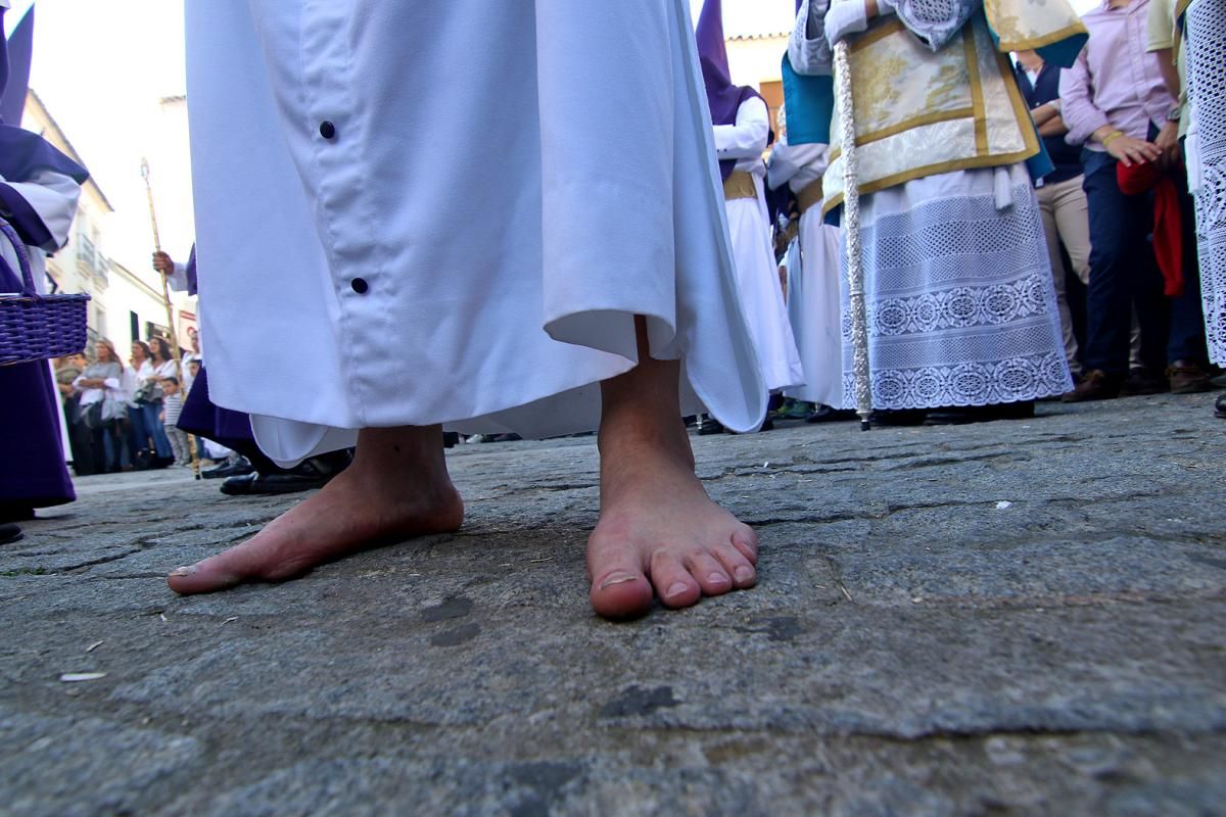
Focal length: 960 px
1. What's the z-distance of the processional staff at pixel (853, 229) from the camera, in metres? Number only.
2.200
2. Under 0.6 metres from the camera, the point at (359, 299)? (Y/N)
N
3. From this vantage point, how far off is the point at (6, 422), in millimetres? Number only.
1762
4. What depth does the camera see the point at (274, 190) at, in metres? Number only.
1.046
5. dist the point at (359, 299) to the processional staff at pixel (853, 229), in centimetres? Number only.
149.6
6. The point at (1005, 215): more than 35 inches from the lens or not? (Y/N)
Y
